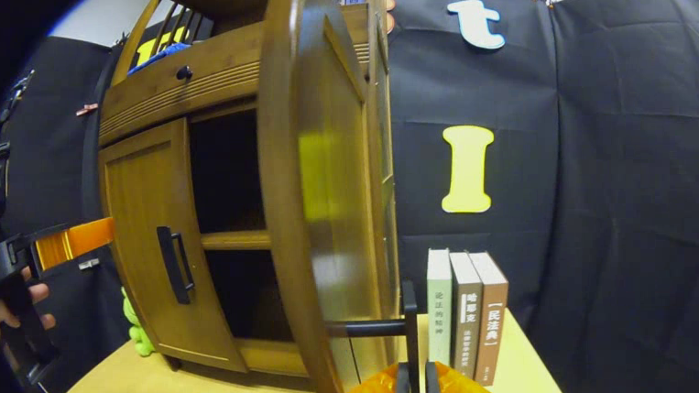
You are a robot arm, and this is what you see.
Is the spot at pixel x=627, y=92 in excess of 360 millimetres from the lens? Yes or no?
Yes

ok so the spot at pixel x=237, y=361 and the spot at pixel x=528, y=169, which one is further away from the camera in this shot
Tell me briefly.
The spot at pixel x=528, y=169 is farther.

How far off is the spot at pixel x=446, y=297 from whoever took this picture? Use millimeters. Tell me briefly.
Around 453 millimetres.

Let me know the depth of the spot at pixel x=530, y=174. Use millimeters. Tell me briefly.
Approximately 881 millimetres.

